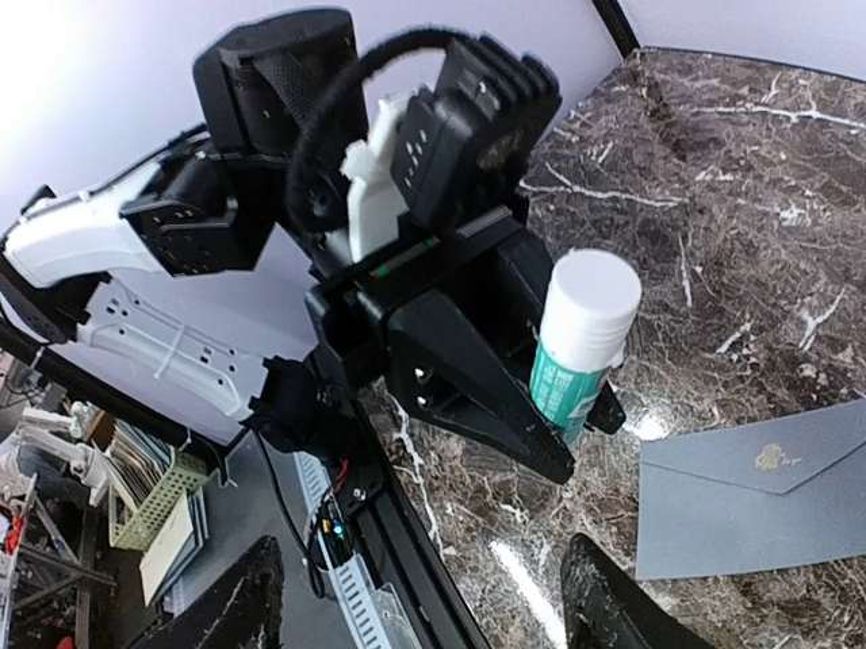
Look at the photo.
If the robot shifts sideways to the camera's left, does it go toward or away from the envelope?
Away from.
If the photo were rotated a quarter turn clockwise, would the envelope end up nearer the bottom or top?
Bottom.
